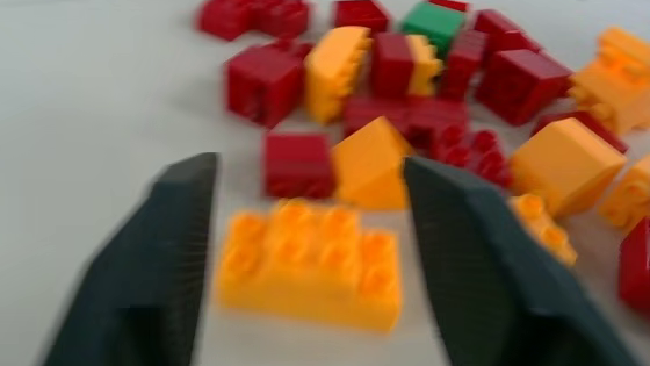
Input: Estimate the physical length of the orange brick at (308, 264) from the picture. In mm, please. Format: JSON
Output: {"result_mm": 64}
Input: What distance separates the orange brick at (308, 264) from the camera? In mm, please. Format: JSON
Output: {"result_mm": 156}
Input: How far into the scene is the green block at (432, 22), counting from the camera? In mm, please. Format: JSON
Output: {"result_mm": 286}
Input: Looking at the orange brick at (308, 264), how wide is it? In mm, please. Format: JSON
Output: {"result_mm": 42}
